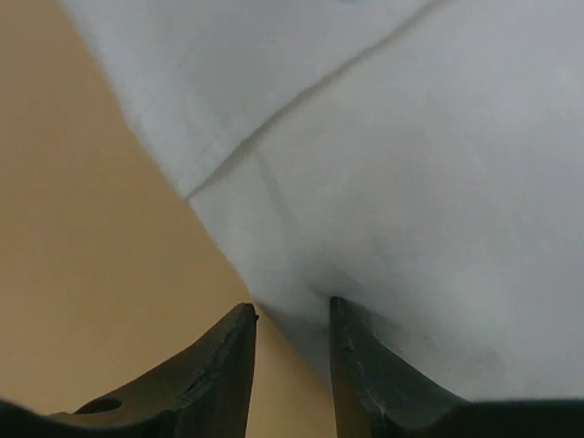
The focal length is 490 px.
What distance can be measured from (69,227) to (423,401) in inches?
5.88

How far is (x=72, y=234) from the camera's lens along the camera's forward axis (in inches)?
7.12

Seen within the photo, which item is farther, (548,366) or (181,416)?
(548,366)

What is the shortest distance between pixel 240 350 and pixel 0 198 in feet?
0.417

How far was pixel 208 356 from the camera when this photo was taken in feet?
0.324

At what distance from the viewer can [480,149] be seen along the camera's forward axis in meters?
0.124

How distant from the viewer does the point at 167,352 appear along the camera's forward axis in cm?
18.0

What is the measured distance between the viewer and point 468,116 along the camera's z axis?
0.122 meters

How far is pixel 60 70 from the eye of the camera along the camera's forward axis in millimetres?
164

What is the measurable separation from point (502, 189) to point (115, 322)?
0.468 ft

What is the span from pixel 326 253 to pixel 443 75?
5.9 centimetres

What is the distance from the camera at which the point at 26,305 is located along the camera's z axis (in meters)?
0.200

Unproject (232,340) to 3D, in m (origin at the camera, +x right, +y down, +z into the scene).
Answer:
(-0.013, 0.027, 0.110)

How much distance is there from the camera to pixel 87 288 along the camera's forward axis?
0.608 ft

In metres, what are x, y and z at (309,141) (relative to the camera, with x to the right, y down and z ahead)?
(0.005, -0.022, 0.139)

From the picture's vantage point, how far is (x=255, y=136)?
144 mm

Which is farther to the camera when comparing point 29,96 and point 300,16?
point 29,96

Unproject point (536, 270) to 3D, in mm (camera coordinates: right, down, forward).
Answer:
(64, 14, 127)

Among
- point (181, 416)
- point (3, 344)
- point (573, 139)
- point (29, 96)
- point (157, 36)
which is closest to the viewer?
point (181, 416)

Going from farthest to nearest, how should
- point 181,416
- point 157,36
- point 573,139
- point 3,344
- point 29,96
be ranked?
point 3,344, point 29,96, point 157,36, point 573,139, point 181,416

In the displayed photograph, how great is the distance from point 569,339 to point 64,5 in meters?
0.176

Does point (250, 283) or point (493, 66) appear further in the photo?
point (250, 283)
